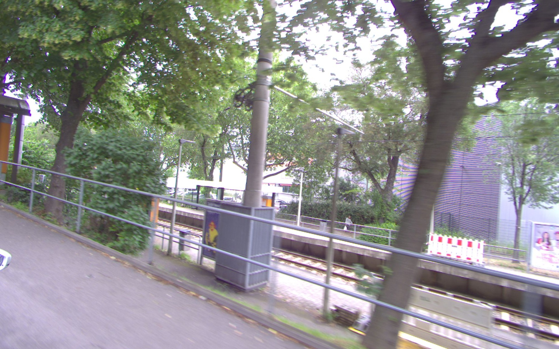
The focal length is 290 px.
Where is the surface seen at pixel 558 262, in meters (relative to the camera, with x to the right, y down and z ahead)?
(11.40, 3.17, 11.77)

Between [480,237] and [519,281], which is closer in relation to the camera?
[519,281]

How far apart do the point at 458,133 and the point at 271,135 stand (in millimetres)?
25142

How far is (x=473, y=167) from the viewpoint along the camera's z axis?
27.1 meters

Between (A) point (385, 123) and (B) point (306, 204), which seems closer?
(A) point (385, 123)

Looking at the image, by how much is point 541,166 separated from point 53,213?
2222 cm

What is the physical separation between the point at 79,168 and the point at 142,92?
4.64 m

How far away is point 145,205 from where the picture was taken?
19.5 feet

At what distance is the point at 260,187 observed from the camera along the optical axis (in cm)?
785

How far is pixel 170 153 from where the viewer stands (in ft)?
138

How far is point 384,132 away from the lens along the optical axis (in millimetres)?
23293

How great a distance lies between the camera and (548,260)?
1196 cm

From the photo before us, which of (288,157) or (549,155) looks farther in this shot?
(288,157)

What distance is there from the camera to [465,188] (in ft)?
90.6

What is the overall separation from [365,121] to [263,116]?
2894 mm

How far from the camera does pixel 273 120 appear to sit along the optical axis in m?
33.0

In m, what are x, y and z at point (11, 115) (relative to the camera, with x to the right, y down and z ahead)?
(-8.59, -2.07, 9.16)

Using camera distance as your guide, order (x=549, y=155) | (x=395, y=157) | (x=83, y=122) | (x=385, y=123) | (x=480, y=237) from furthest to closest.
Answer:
(x=480, y=237)
(x=395, y=157)
(x=549, y=155)
(x=83, y=122)
(x=385, y=123)

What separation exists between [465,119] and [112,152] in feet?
18.0

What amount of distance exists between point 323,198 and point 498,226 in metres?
17.2

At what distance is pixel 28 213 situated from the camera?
19.2 ft

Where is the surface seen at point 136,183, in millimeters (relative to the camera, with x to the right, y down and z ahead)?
(-2763, 27, 5516)

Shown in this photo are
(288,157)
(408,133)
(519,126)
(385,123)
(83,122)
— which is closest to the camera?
(519,126)
